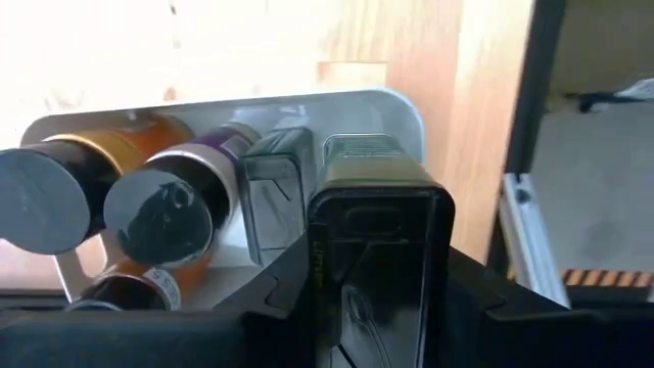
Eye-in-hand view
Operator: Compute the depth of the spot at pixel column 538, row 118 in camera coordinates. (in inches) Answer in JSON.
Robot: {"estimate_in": 8.9}
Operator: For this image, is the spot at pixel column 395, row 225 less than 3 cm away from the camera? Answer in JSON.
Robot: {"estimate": false}
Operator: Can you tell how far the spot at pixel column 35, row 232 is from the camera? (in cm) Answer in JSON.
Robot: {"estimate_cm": 13.1}
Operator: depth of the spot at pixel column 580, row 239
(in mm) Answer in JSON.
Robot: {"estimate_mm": 1115}
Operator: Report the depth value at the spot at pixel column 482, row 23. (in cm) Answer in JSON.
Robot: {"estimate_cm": 20.9}
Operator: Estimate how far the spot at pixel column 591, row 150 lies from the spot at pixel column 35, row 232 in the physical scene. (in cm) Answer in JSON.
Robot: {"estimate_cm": 129.3}
